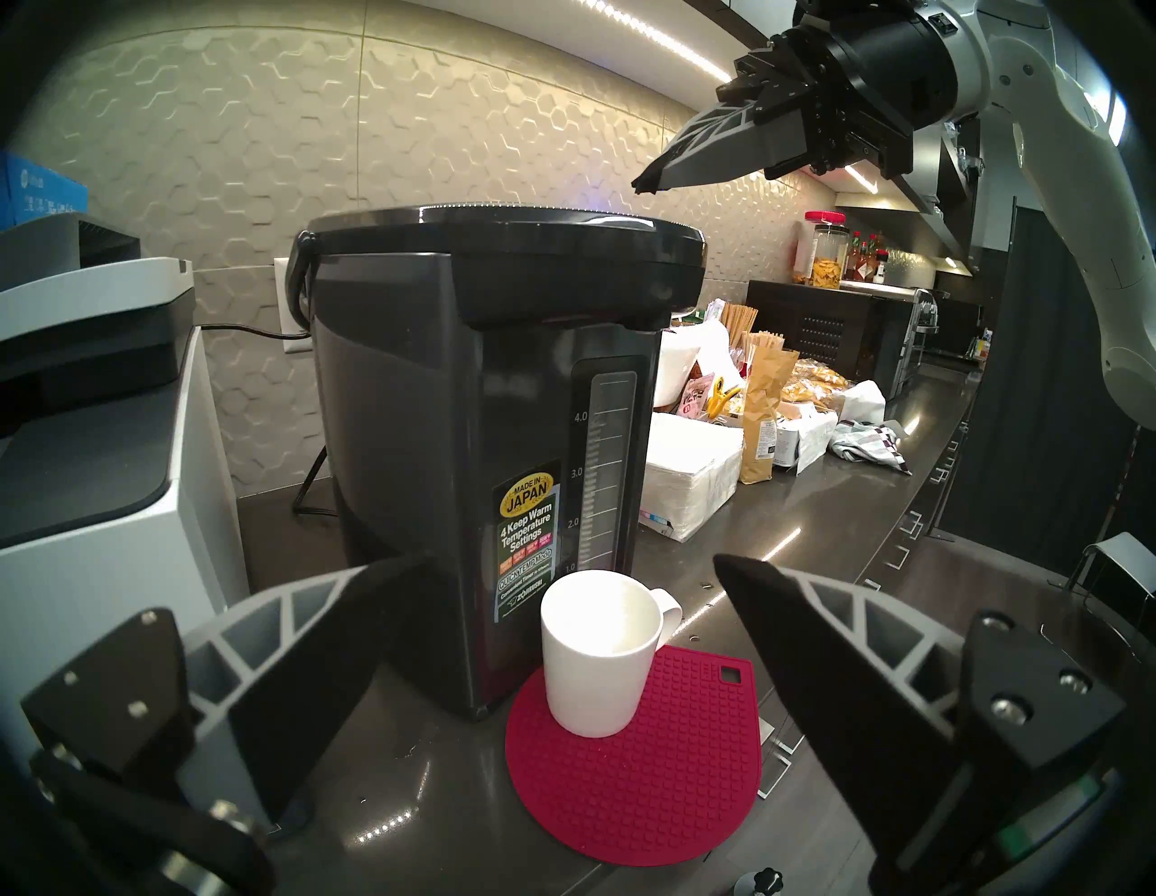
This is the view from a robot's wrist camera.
A helper must lay a rope straight from the camera to one object. Which requires the shortest rope, the warm LED strip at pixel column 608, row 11 or the white cup?
Answer:
the white cup
Suppose you skip the warm LED strip except when it is farther from the camera than the white cup. Do you skip the warm LED strip?
Answer:
no
If detections are sorted by top-left-origin y in descending order, which comes first, the white cup or the warm LED strip?
Answer:
the white cup
